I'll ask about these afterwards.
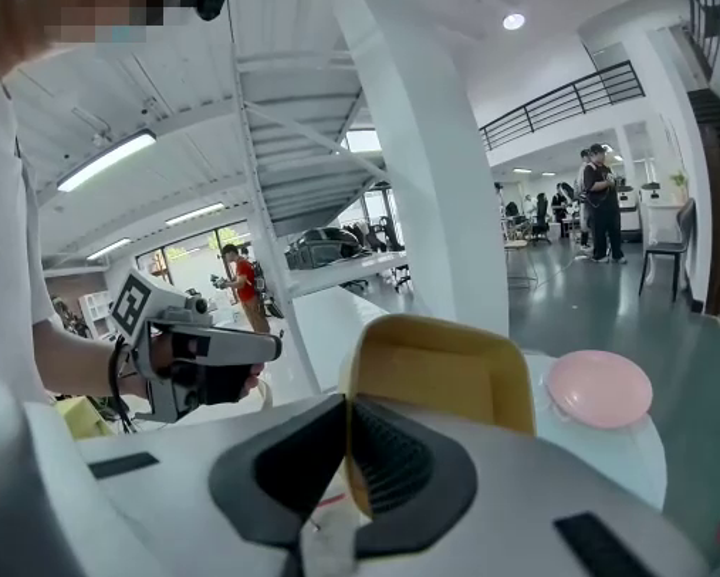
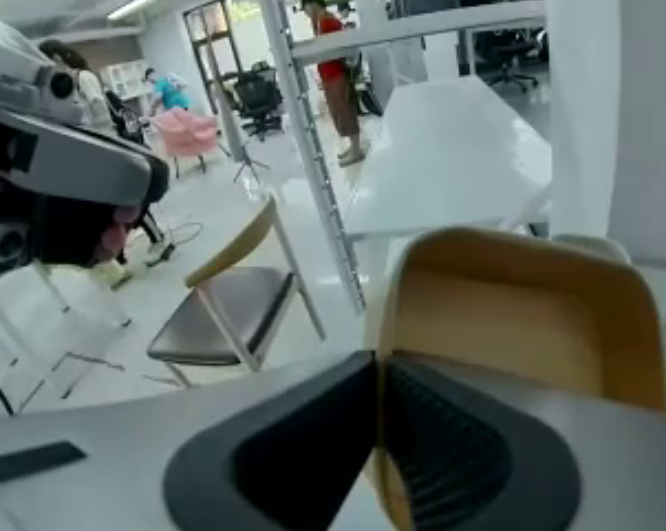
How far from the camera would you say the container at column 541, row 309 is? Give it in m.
0.148

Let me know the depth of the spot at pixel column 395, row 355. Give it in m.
0.110

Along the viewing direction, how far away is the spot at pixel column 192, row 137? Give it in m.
3.565

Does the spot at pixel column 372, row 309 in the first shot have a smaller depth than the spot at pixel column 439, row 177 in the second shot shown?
Nope.

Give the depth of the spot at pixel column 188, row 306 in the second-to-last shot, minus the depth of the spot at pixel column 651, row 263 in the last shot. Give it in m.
-0.124

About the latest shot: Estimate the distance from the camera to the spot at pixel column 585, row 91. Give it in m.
0.288

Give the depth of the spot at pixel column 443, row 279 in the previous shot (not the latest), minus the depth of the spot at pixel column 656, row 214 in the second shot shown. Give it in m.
0.304

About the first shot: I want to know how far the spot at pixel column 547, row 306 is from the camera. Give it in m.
1.679

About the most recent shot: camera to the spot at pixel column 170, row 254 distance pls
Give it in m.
2.234

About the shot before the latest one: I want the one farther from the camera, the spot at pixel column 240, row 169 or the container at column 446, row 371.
spot at pixel column 240, row 169

